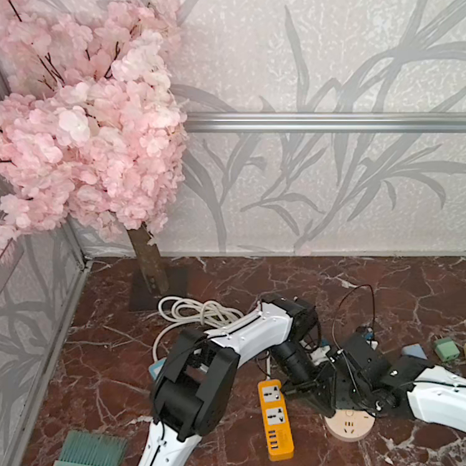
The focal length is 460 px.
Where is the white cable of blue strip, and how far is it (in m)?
(180, 311), 1.098 m
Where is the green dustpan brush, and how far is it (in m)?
(88, 463), 0.875 m
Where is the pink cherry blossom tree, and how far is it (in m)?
(86, 131), 0.590 m
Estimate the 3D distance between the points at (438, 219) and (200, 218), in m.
0.62
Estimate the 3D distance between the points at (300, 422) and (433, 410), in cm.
39.6
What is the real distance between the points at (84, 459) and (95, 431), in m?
0.06
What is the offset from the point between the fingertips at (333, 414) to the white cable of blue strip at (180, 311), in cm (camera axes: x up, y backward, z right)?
19.7, -19.5, -34.4
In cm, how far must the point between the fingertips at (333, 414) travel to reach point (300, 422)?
7.5
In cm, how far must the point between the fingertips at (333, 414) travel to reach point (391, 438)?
12.8
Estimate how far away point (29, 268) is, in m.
1.05
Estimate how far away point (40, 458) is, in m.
0.89
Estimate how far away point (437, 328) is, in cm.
108.3
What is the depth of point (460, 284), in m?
1.17
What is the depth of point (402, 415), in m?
0.63
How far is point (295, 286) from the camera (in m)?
1.17
